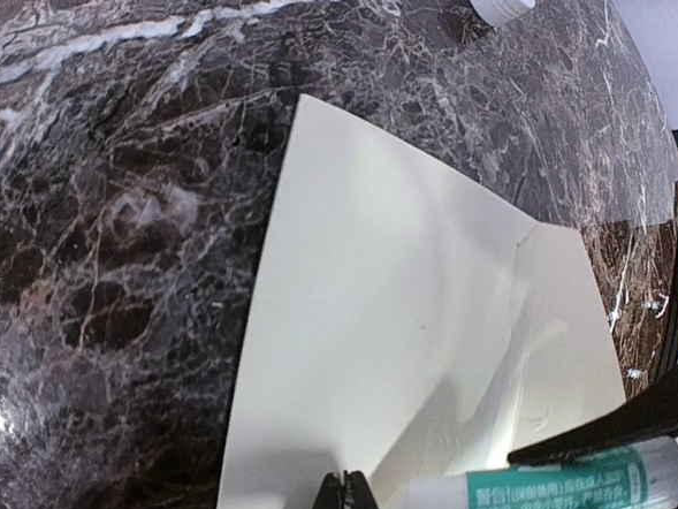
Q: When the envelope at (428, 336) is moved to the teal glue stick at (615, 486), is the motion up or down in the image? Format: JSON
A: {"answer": "down"}
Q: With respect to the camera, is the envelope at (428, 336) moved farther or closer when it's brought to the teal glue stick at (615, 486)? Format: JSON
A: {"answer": "closer"}
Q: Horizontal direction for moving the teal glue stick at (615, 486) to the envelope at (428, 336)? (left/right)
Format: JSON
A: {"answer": "left"}
